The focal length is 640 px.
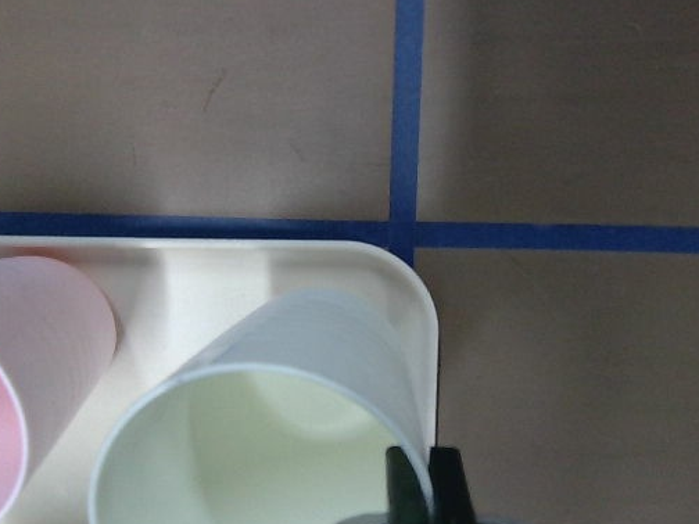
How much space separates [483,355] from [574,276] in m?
0.046

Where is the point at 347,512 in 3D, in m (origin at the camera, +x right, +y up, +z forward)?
(-0.001, -0.074, 0.190)

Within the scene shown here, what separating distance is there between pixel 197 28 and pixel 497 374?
17.1cm

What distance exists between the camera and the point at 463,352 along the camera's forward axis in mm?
250

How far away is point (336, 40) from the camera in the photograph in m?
0.227

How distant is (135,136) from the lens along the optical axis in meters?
0.240

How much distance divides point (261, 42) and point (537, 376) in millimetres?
163

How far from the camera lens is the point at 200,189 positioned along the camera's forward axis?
243 millimetres

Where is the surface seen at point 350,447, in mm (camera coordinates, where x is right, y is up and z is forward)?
(0, -61, 214)

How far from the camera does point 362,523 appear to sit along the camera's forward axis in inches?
5.09

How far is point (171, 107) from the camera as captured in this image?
236 millimetres

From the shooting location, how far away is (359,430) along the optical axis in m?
0.216

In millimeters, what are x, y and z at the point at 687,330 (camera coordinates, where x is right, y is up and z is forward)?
(130, -26, 242)

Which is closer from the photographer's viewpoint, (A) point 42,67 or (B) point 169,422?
(B) point 169,422

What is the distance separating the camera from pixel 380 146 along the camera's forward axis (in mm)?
234

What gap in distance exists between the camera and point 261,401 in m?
0.219

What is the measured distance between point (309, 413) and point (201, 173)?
9.6 centimetres

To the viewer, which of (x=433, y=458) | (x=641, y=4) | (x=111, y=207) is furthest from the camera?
(x=111, y=207)

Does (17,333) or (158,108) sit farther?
(158,108)

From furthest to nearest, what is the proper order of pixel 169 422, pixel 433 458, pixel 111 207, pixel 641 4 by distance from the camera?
pixel 111 207 → pixel 641 4 → pixel 169 422 → pixel 433 458

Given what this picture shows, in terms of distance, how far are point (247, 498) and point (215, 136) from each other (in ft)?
0.413

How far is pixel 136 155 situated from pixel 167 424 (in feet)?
0.363
